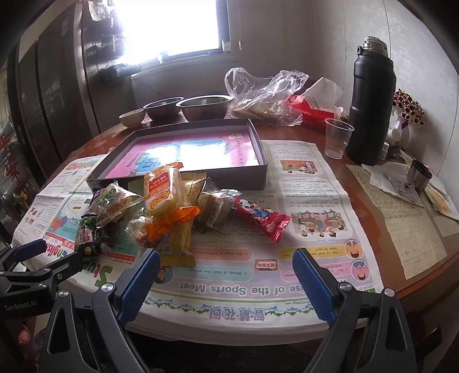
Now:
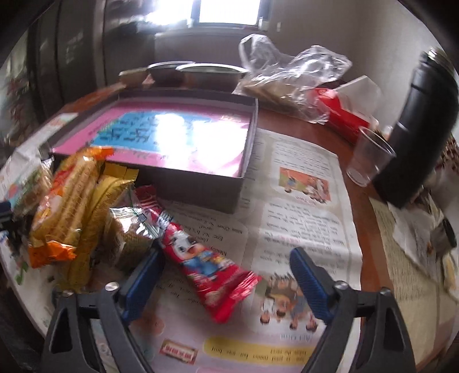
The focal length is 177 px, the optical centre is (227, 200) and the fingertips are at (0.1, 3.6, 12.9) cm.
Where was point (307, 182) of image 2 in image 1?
[300, 165]
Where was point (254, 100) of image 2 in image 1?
[247, 120]
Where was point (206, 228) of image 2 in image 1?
[253, 199]
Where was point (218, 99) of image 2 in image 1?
[219, 125]
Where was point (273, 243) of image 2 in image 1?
[292, 197]
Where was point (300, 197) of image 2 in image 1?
[298, 173]
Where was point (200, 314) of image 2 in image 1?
[266, 240]
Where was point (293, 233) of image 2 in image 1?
[301, 191]
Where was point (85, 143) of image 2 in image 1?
[130, 173]
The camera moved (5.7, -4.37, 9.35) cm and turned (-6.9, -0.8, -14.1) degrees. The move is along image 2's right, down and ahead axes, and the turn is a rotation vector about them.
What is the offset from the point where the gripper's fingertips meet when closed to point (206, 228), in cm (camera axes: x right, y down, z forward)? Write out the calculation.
Same point in image 1: (253, 199)
Lens distortion: small
Corrected for the turn = (253, 199) rotated by (6.9, 0.8, 14.1) degrees = (258, 185)
Parallax in x = 258 - 206 = 52 px
Pixels from centre = 258 - 227 = 31 px
Depth = (focal length * move right - pixels from centre * move ahead) / parallax = (177 * 5.7 - 31 * 9.35) / 52 = (1008.9 - 289.85) / 52 = 719.05 / 52 = 13.8 cm
Right of the camera = (x - centre x) * depth / focal length = (206 - 227) * 13.8 / 177 = -1.6 cm
Down from the camera = (y - centre y) * depth / focal length = (228 - 200) * 13.8 / 177 = 2.2 cm
From the fingertips = (right, down, depth) - fingertips = (-1.6, 2.2, 13.8) - (0.1, 3.6, 12.9) = (-1.7, -1.4, 0.9) cm
Would the fingertips close on that exact spot? maybe
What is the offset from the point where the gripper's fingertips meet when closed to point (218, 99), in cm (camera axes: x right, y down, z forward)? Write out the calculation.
Same point in image 1: (219, 125)
Lens distortion: too large to triangulate
Depth ~ 28.1 cm
Right of the camera ~ -1.7 cm
Down from the camera ~ -18.3 cm
From the fingertips = (right, down, depth) - fingertips = (-1.7, -18.3, 28.1) - (0.1, 3.6, 12.9) = (-1.8, -21.9, 15.2) cm
Would the fingertips close on that exact spot? no
